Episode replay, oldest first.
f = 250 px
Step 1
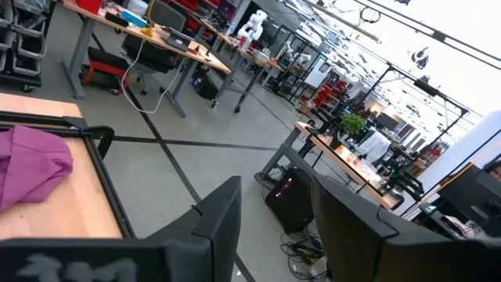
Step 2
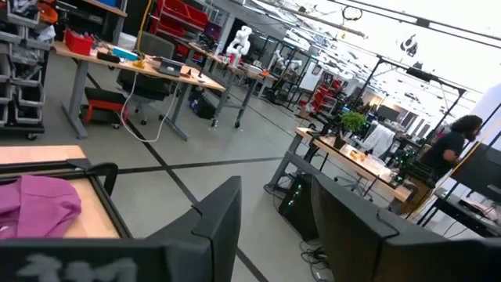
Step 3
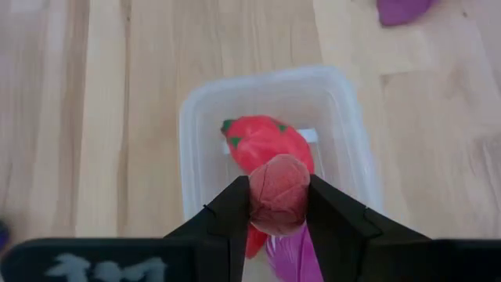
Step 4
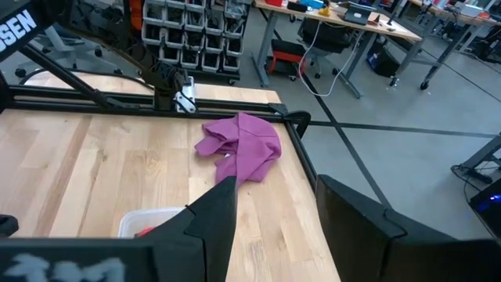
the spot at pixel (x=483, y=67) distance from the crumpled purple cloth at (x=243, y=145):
6.60m
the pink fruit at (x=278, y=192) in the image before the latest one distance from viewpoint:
0.09m
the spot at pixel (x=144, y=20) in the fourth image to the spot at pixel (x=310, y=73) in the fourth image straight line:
1.97m
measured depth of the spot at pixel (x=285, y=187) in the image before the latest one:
0.09m
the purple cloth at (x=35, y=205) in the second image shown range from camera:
0.59m
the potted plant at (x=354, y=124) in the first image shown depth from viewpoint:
2.66m
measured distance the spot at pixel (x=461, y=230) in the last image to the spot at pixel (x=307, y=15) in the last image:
2.08m
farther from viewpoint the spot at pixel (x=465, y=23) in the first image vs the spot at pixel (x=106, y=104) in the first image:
the spot at pixel (x=465, y=23) in the first image
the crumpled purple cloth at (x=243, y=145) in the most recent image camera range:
0.65m
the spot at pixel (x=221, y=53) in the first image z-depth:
4.31m
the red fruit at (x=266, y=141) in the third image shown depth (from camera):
0.17m
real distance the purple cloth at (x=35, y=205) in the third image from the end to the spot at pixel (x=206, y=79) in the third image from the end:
2.89m
